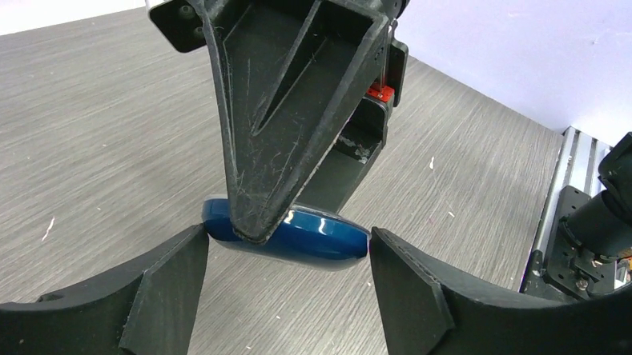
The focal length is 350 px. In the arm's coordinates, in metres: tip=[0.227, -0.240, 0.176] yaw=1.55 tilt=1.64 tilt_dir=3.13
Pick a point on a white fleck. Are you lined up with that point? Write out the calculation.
White fleck: at (48, 229)
Where the gripper would land, going straight down: (286, 235)
Error right in the image ≈ -0.186 m
Error up in the image ≈ 0.096 m
Image right, in the arm's axes = (cos(yaw), sin(yaw)) = (cos(1.55), sin(1.55)) = (0.021, 1.000)
Image up, in the arm's axes = (-sin(yaw), cos(yaw)) = (-1.000, 0.021)
Move = error right · image right + error up · image up = -0.186 · (0.021, 1.000) + 0.096 · (-1.000, 0.021) = (-0.100, -0.184) m
Goal = tip + move = (0.227, -0.240) + (-0.100, -0.184) = (0.127, -0.424) m
Distance to move = √((-0.100)² + (-0.184)²) = 0.209 m
Lined up (within 0.02 m)? 0.209 ≥ 0.02, so no
